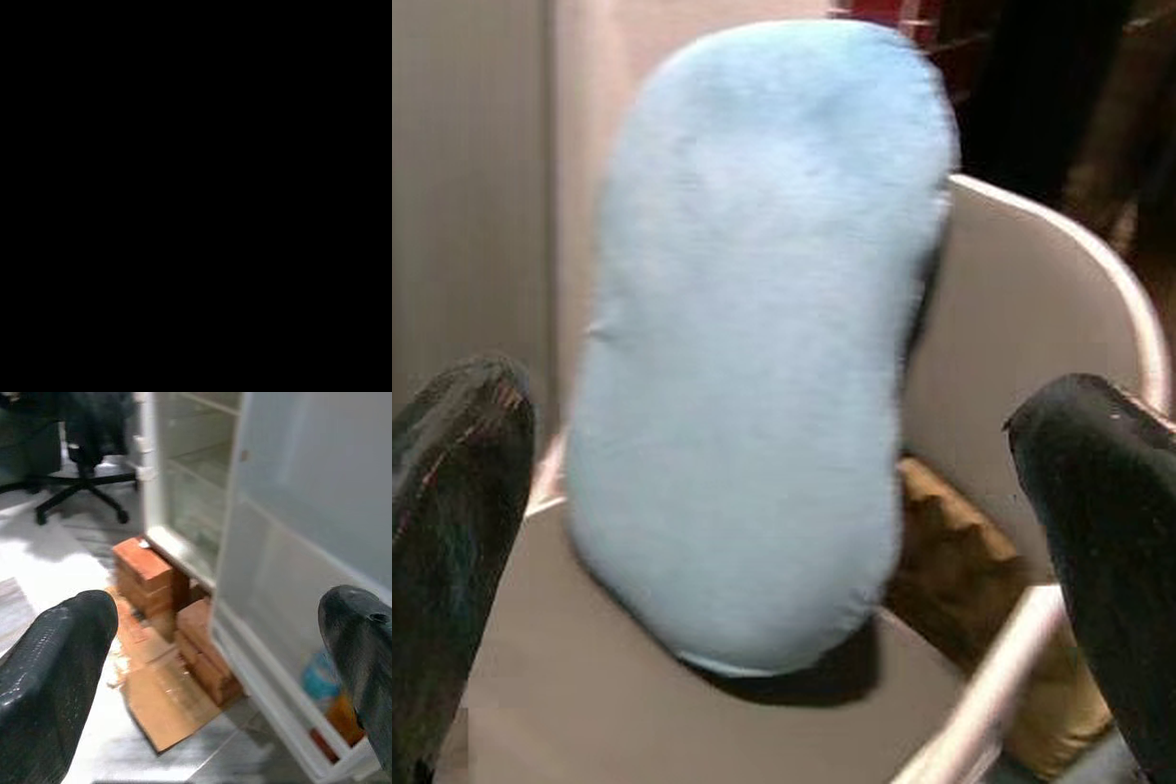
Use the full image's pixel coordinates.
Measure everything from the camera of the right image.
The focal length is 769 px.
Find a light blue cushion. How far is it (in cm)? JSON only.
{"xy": [750, 337], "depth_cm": 47.7}
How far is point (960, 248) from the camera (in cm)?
47.9
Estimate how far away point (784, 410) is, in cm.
46.4
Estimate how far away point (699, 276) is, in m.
0.503
